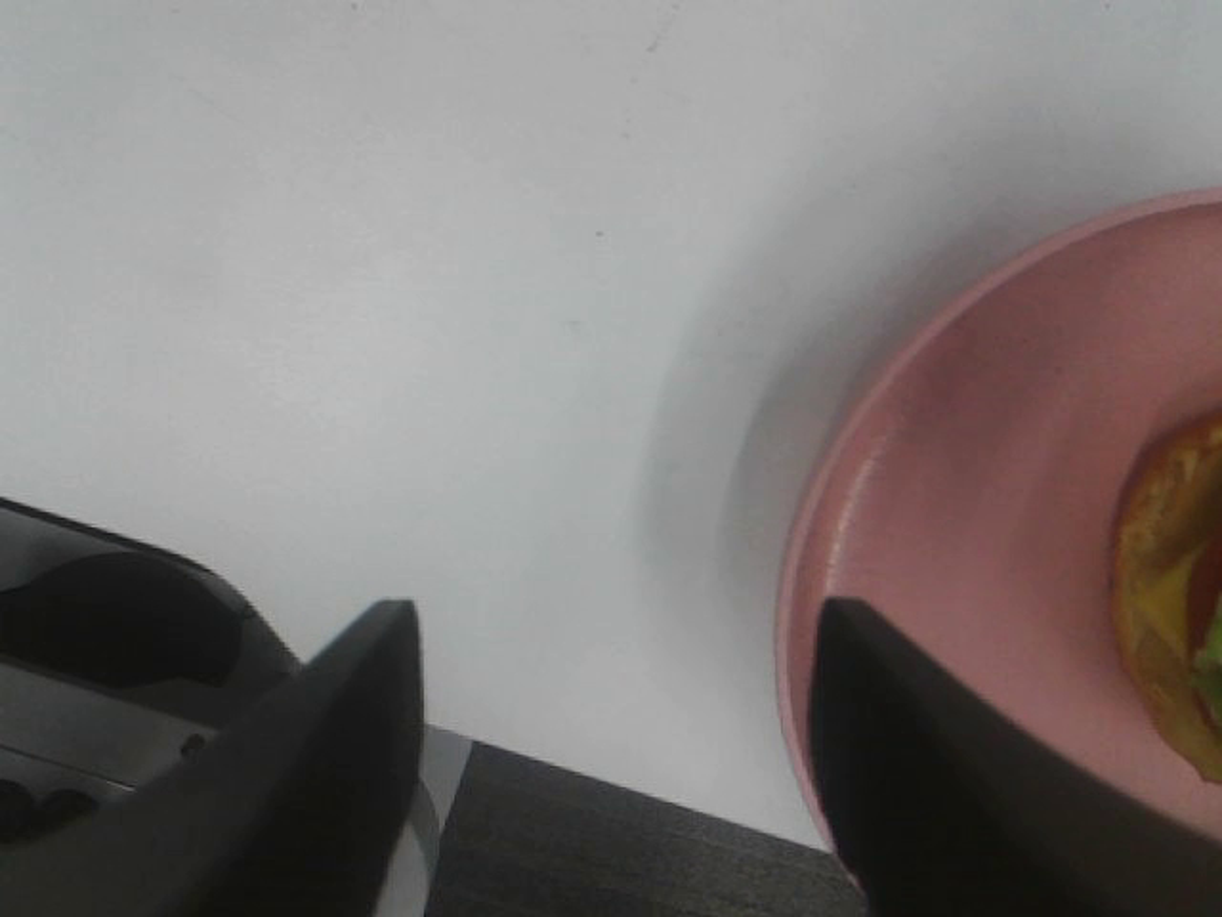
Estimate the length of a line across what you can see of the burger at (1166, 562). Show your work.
Actual span ≈ 7.9 cm
Edges: (1166, 436), (1166, 740)
Span in the image = 740 - 436 = 304 px
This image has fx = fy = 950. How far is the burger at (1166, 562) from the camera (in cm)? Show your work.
Distance from the camera = focal length * actual span / span in the image = 950 * 7.9 / 304 = 24.7 cm
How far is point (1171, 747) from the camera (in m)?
0.261
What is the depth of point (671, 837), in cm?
99.0
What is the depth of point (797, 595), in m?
0.246
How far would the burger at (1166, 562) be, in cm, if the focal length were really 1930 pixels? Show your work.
Distance from the camera = focal length * actual span / span in the image = 1930 * 7.9 / 304 = 50.2 cm
